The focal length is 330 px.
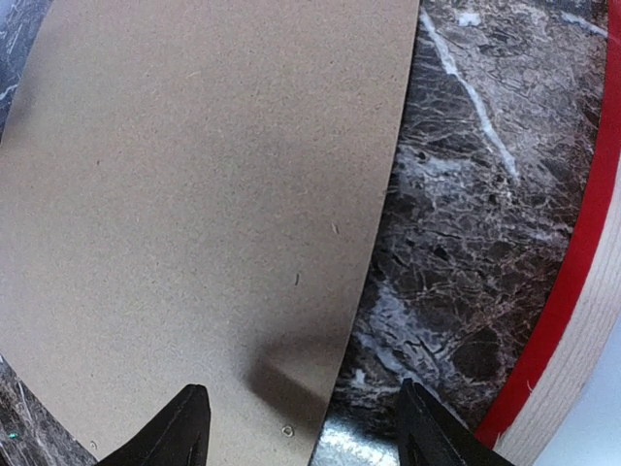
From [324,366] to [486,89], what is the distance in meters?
0.106

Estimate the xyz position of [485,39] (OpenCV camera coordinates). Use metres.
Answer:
(0.064, -0.068, 0.091)

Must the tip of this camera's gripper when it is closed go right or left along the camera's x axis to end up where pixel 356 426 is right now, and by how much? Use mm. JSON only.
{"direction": "right", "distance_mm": 18}

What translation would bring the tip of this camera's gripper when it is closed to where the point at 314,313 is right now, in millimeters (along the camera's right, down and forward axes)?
(4, -27, 11)

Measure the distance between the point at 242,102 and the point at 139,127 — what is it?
0.179 ft

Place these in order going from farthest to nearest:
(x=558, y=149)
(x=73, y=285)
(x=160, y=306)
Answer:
(x=73, y=285)
(x=160, y=306)
(x=558, y=149)

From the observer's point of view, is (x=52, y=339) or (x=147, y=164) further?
(x=52, y=339)

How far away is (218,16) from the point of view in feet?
0.409

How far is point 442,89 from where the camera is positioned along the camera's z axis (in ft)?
0.315

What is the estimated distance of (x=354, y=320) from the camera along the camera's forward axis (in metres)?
0.102

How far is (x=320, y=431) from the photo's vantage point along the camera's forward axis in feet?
0.339

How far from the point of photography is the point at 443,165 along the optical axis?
9.5cm

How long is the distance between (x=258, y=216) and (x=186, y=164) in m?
0.039

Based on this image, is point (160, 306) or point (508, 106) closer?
point (508, 106)

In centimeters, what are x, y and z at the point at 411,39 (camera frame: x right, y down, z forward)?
(3.8, -6.7, 9.7)

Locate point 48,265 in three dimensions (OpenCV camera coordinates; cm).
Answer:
(-14.9, 1.9, 15.6)

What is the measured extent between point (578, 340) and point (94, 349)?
0.204 m

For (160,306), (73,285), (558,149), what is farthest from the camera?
(73,285)

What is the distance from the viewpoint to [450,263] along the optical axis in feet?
0.307

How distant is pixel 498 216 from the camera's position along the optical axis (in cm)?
8.9

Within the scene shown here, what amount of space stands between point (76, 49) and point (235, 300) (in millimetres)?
203

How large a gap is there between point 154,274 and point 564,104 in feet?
0.544

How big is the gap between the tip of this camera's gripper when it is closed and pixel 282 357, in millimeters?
18

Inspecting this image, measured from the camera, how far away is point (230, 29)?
4.78 inches

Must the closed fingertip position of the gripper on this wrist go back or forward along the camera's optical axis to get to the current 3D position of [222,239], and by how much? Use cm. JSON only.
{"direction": "forward", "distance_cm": 2.3}

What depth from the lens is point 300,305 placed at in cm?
10.6

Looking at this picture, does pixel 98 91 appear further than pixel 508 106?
Yes
